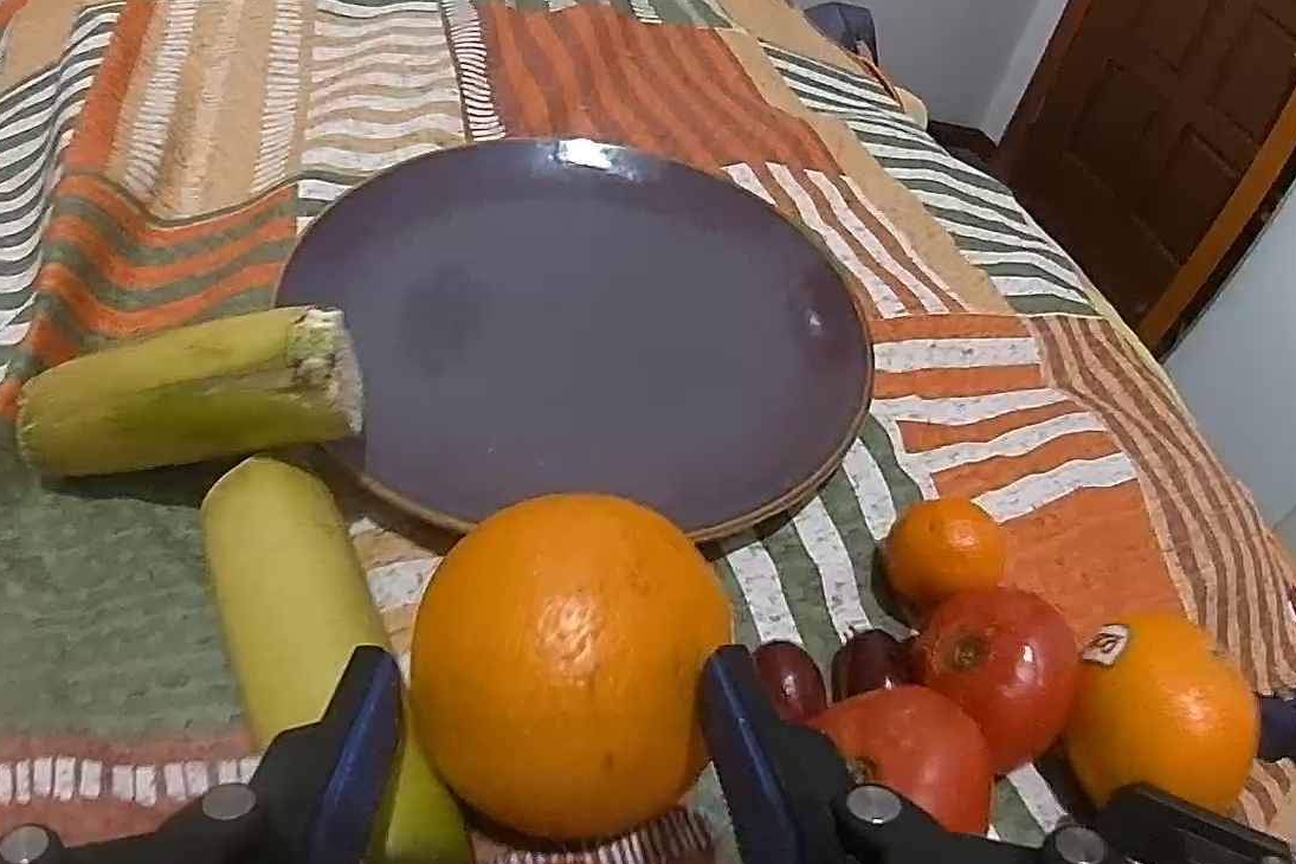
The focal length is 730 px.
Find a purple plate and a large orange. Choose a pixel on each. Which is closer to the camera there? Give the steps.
Purple plate: pixel (562, 315), depth: about 23.5 cm
Large orange: pixel (568, 625), depth: about 11.5 cm
Comparison: 11.5 < 23.5
Answer: large orange
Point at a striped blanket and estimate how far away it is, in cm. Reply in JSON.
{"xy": [187, 59], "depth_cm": 30.5}
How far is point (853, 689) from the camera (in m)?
0.16
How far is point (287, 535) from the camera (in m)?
0.15
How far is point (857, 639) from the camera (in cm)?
16.9
